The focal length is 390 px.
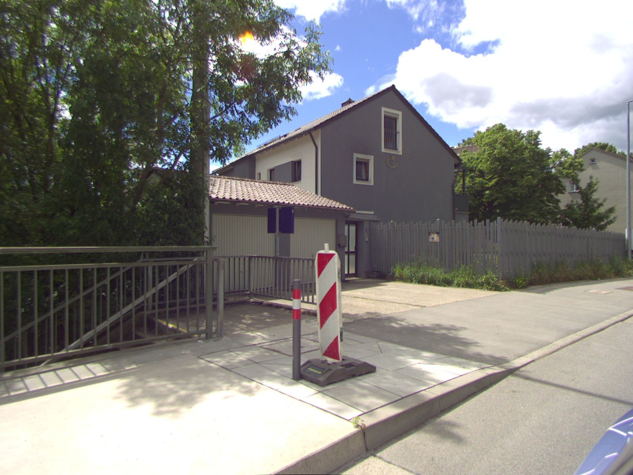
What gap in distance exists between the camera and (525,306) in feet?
28.1

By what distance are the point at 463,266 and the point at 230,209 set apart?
7.31 metres

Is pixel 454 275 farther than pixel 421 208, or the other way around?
pixel 421 208

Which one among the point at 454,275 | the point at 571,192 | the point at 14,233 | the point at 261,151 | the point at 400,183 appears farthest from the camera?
the point at 571,192

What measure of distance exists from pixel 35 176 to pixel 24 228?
1448mm

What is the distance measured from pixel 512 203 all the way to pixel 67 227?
136 ft

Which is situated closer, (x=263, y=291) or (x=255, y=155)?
(x=263, y=291)

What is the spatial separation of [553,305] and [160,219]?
28.0 ft

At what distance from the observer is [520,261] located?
1243 cm

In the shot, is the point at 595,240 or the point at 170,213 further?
the point at 595,240

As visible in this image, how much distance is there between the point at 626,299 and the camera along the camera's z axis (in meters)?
10.1

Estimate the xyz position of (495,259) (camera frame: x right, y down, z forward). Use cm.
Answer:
(533, 63, 1187)

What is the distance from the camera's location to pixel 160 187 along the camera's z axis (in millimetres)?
8090

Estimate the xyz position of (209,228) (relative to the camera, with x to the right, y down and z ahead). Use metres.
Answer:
(-2.51, -0.21, 9.18)

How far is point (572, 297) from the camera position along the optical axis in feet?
33.2

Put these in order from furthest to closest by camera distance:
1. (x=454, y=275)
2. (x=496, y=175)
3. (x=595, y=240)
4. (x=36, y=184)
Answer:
(x=496, y=175), (x=595, y=240), (x=454, y=275), (x=36, y=184)

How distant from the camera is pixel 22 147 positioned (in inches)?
295

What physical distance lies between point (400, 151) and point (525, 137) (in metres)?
23.7

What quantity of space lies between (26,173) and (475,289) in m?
11.0

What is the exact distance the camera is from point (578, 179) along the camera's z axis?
3834cm

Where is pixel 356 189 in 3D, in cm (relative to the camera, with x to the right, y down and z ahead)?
(184, -213, 1824)

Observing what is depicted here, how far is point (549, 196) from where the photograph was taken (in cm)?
4139

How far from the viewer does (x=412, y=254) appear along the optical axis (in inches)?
546
